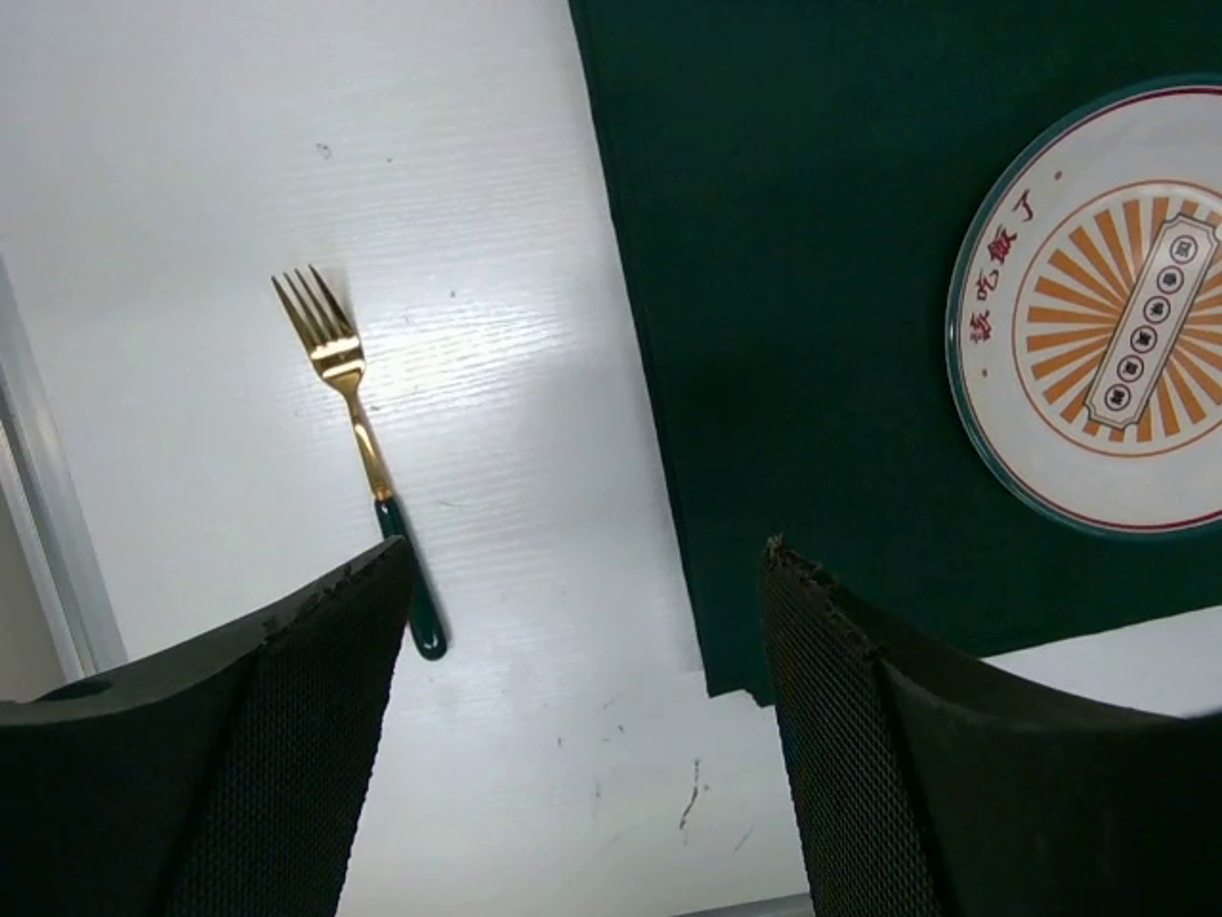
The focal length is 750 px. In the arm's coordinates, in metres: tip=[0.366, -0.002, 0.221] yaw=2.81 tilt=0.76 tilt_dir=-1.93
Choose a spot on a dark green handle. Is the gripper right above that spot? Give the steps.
Dark green handle: pixel (426, 621)
Spot straight below the gripper: (590, 446)
Offset right in the picture ≈ -0.079 m
Offset up in the picture ≈ -0.085 m
Picture right, in the arm's axes = (cos(yaw), sin(yaw)) = (cos(2.81), sin(2.81)) = (-0.946, 0.326)
Picture up, in the arm's axes = (-sin(yaw), cos(yaw)) = (-0.326, -0.946)
Move = offset right × picture right + offset up × picture up = -0.079 × (-0.946, 0.326) + (-0.085) × (-0.326, -0.946) = (0.102, 0.055) m
Goal = tip + move = (0.366, -0.002) + (0.102, 0.055) = (0.468, 0.053) m
Length of the move = √(0.102² + 0.055²) = 0.116 m
Lined up (within 0.02 m)? 0.116 ≥ 0.02, so no
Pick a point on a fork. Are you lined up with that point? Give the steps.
Fork: pixel (329, 335)
Spot straight below the gripper: (590, 446)
Offset right in the picture ≈ -0.118 m
Offset up in the picture ≈ 0.051 m
Picture right, in the arm's axes = (cos(yaw), sin(yaw)) = (cos(2.81), sin(2.81)) = (-0.946, 0.326)
Picture up, in the arm's axes = (-sin(yaw), cos(yaw)) = (-0.326, -0.946)
Move = offset right × picture right + offset up × picture up = -0.118 × (-0.946, 0.326) + 0.051 × (-0.326, -0.946) = (0.095, -0.087) m
Goal = tip + move = (0.366, -0.002) + (0.095, -0.087) = (0.461, -0.089) m
Length of the move = √(0.095² + (-0.087)²) = 0.129 m
Lined up (within 0.02 m)? 0.129 ≥ 0.02, so no
